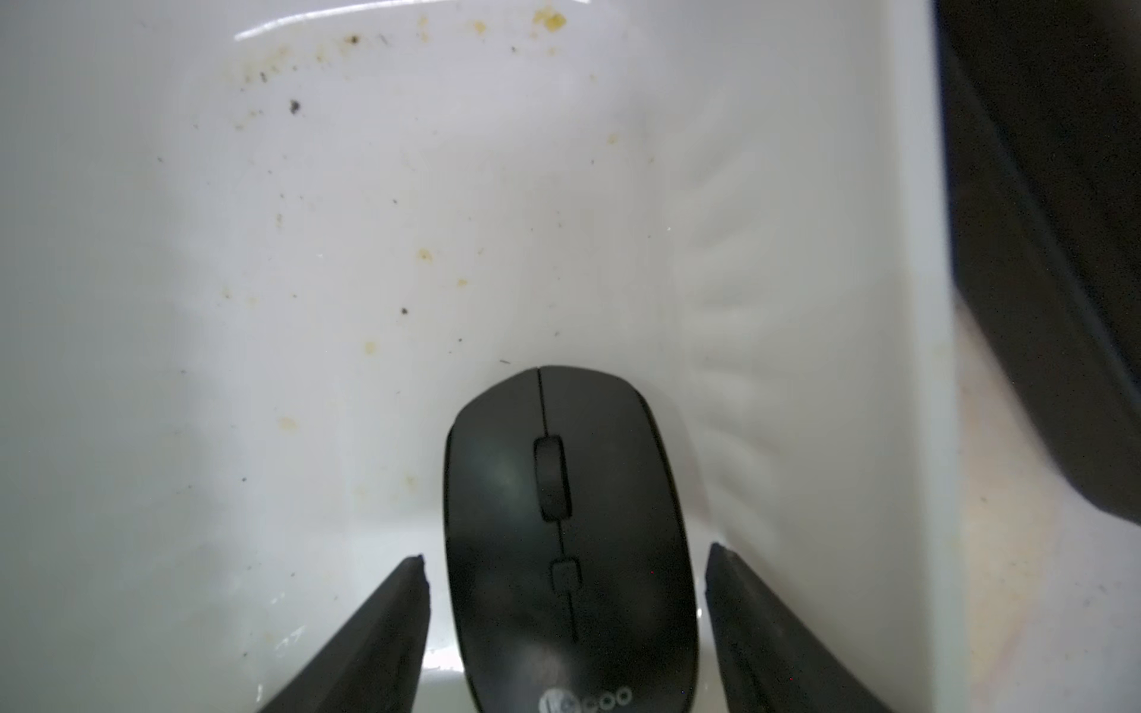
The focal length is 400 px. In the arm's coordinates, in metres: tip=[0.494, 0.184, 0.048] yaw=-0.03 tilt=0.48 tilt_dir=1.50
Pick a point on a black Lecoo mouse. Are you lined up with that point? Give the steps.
Black Lecoo mouse: at (566, 494)
Spot straight below the gripper: (566, 576)
Gap right in the image ≈ -0.001 m
Gap up in the image ≈ 0.018 m
Image right, in the arm's axes = (cos(yaw), sin(yaw)) = (cos(-0.03), sin(-0.03)) = (1.000, -0.030)
Image up, in the arm's axes = (-sin(yaw), cos(yaw)) = (0.030, 1.000)
Move = gap right × image right + gap up × image up = -0.001 × (1.000, -0.030) + 0.018 × (0.030, 1.000) = (0.000, 0.018) m
Target = tip + move = (0.494, 0.184) + (0.000, 0.018) = (0.494, 0.202) m
Length of the move = √(0.000² + 0.018²) = 0.018 m
Lined up (within 0.02 m)? 0.018 < 0.02, so yes
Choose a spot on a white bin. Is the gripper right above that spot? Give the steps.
White bin: at (308, 247)
Spot straight below the gripper: (566, 576)
Gap right in the image ≈ -0.072 m
Gap up in the image ≈ 0.077 m
Image right, in the arm's axes = (cos(yaw), sin(yaw)) = (cos(-0.03), sin(-0.03)) = (1.000, -0.030)
Image up, in the arm's axes = (-sin(yaw), cos(yaw)) = (0.030, 1.000)
Move = gap right × image right + gap up × image up = -0.072 × (1.000, -0.030) + 0.077 × (0.030, 1.000) = (-0.070, 0.079) m
Target = tip + move = (0.494, 0.184) + (-0.070, 0.079) = (0.424, 0.263) m
Length of the move = √((-0.070)² + 0.079²) = 0.106 m
Lined up (within 0.02 m)? 0.106 ≥ 0.02, so no
